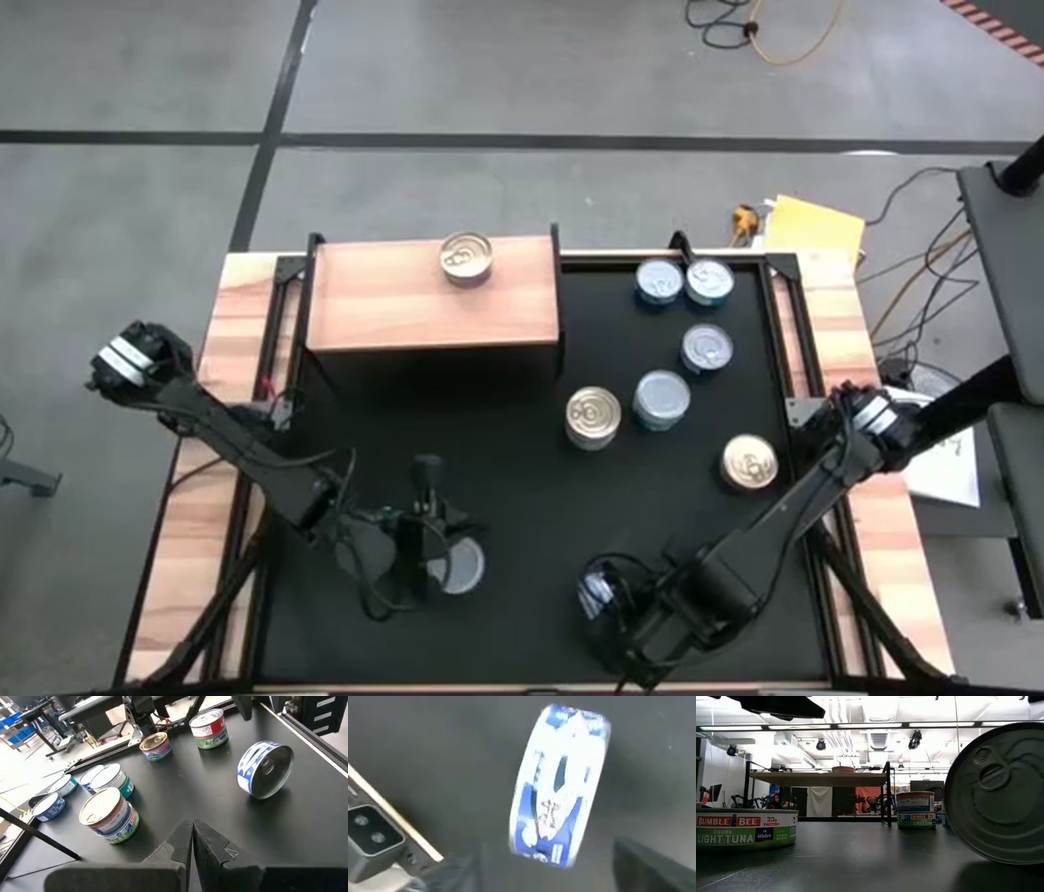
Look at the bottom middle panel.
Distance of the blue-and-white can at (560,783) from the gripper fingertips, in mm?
40 millimetres.

